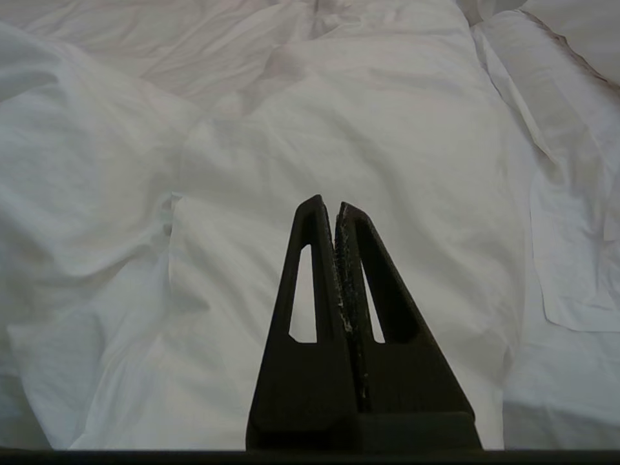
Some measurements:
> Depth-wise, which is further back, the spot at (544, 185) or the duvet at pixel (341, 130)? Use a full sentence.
Ranking the spot at (544, 185) and the duvet at pixel (341, 130) by depth, the farther comes out as the spot at (544, 185).
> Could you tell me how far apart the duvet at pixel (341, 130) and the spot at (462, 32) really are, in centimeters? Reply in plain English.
Straight-line distance, the duvet at pixel (341, 130) to the spot at (462, 32): 48.9 cm.
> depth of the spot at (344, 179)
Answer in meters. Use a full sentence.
From where the picture was taken, the spot at (344, 179) is about 0.378 m away.
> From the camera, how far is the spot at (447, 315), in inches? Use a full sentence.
The spot at (447, 315) is at a depth of 12.7 in.
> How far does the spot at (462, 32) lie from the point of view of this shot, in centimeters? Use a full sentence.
From the viewpoint of this photo, the spot at (462, 32) is 75.3 cm away.
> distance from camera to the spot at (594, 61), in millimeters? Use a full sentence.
Relative to the camera, the spot at (594, 61) sits at a depth of 600 mm.
